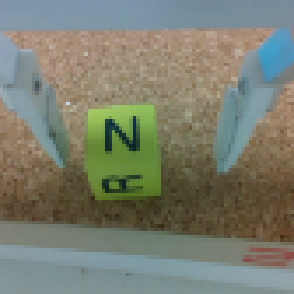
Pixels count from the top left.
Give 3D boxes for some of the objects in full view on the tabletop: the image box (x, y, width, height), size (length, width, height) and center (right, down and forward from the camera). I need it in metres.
yellow-green letter cube: [84, 105, 77, 95], [0.036, 0.036, 0.037], [-0.011, 0.004, 0.191] m

